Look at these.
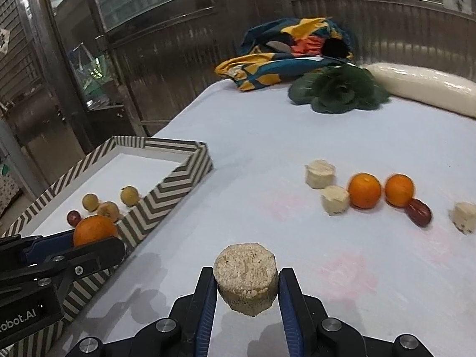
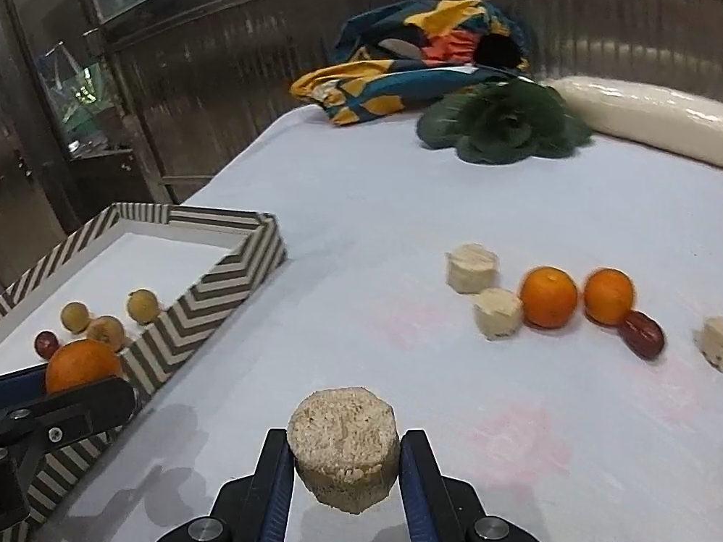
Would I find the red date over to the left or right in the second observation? right
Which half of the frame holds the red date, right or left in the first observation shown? right
